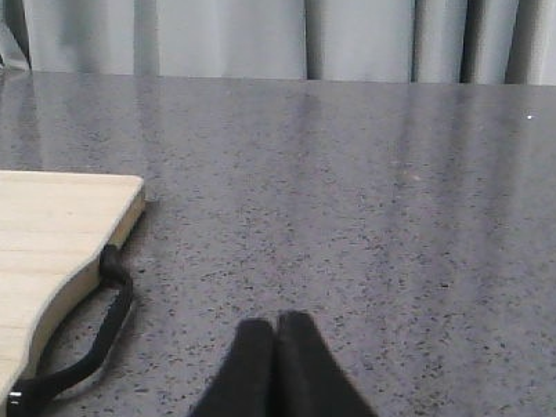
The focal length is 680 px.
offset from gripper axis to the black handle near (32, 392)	Left: 0.083 metres and down: 0.077 metres.
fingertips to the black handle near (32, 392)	0.147 metres.
